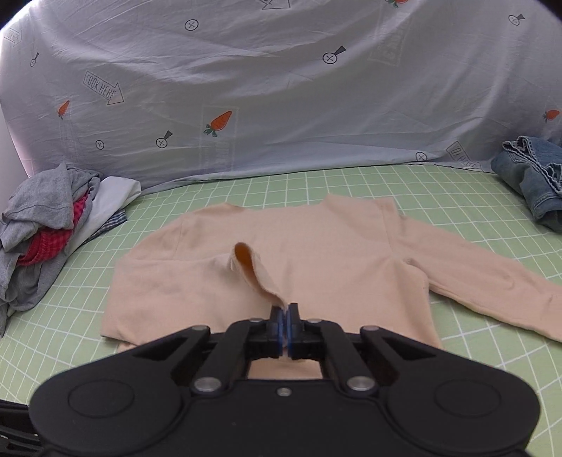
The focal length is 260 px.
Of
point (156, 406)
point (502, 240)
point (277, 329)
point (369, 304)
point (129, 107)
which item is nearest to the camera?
point (156, 406)

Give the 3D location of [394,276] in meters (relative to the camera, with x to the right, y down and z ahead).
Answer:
(0.122, 0.037, 0.276)

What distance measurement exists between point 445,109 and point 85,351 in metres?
0.766

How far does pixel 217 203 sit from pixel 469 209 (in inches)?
17.37

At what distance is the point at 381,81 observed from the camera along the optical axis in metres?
0.443

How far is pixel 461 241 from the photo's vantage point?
0.316 meters

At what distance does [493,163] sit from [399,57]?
0.311 meters

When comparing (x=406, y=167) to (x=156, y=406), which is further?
(x=406, y=167)

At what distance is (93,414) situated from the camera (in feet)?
0.118

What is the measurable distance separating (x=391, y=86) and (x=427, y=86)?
84 millimetres

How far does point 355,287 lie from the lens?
0.278 m

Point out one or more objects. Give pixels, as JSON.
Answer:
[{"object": "jeans", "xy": [537, 183]}]

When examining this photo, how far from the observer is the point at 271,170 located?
1.784ft

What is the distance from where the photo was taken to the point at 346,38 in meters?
0.388

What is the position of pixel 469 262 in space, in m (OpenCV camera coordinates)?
(0.242, 0.024, 0.284)

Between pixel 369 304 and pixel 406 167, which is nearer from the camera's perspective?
pixel 369 304

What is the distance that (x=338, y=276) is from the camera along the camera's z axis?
293 millimetres

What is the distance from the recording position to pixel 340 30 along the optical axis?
1.235 ft
